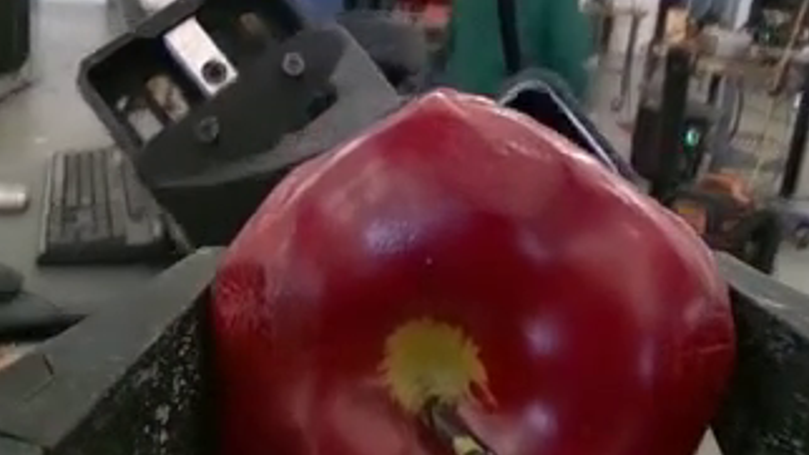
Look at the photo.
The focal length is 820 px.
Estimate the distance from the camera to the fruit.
approximately 0.083 m

